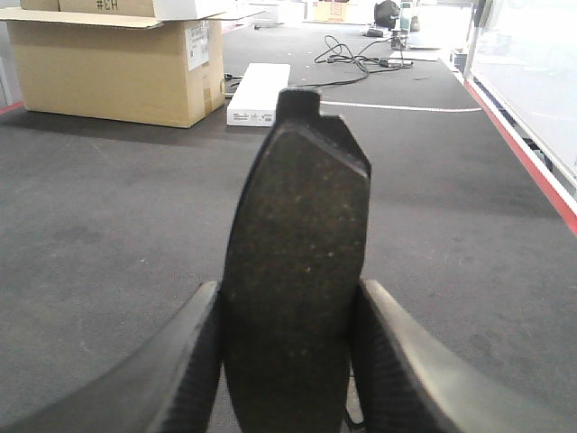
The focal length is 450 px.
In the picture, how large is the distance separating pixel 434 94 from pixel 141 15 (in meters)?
0.924

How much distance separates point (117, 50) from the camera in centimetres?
102.6

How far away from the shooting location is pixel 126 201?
744mm

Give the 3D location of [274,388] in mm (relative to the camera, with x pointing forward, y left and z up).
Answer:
(144, 4, -59)

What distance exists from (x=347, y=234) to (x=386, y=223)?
602 mm

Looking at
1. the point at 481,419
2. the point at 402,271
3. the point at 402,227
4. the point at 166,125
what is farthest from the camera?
the point at 166,125

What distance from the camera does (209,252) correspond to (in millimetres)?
617

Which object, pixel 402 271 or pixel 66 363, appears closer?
pixel 66 363

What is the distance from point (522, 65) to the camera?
1.170 metres

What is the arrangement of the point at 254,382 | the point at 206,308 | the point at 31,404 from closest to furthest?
1. the point at 206,308
2. the point at 254,382
3. the point at 31,404

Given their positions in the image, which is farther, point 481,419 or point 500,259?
point 500,259

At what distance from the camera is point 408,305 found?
0.528 metres

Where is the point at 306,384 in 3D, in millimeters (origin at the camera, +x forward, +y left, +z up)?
(142, -6, -58)

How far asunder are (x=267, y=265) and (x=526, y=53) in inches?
50.04

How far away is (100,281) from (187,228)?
0.153m

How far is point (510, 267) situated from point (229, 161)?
0.550 metres

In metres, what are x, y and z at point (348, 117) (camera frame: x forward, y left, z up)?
(1.193, -0.166, 0.229)

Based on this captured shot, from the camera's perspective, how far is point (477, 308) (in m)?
0.526

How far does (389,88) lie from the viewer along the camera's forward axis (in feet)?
4.984

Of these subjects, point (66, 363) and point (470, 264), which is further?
point (470, 264)

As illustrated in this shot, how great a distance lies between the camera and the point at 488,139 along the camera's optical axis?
106.7 centimetres

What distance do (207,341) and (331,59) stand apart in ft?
6.561

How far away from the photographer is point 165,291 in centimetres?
54.1
